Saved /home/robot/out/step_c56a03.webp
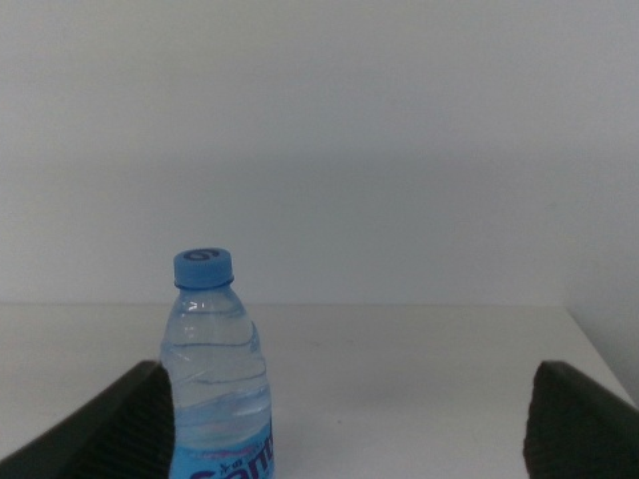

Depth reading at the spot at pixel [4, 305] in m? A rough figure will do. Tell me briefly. 0.67 meters or so.
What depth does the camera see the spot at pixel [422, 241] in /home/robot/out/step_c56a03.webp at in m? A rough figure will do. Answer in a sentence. That's 0.65 meters.
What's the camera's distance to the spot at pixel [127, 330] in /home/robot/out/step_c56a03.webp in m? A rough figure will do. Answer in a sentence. It's 0.61 meters away.
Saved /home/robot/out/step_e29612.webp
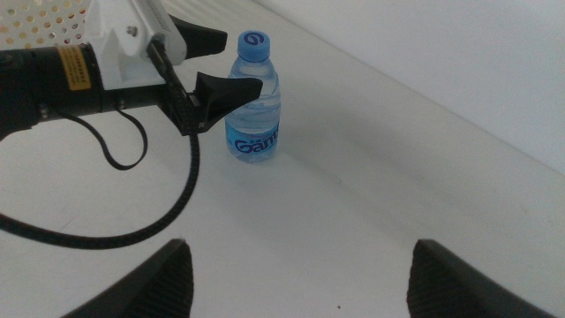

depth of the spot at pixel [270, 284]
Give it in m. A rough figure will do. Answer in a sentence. Its depth is about 0.41 meters.
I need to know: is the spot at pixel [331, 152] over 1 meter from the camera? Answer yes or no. no
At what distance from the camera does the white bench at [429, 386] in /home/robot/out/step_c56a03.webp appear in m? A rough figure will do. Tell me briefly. Close to 0.51 meters.
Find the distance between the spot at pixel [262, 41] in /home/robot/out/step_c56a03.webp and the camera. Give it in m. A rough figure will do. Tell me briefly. Somewhere near 0.59 meters.
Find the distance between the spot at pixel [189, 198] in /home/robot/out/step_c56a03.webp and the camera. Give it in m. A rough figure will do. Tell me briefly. Depth: 0.65 meters.
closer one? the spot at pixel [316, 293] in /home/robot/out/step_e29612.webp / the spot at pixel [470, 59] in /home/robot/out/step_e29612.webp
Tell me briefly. Looks like the spot at pixel [316, 293] in /home/robot/out/step_e29612.webp.
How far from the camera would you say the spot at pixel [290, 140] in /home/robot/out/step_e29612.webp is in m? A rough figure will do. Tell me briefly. Maybe 0.53 meters.
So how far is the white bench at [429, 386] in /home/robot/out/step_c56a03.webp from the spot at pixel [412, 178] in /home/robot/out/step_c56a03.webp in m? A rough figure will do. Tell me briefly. Estimated: 0.22 meters.
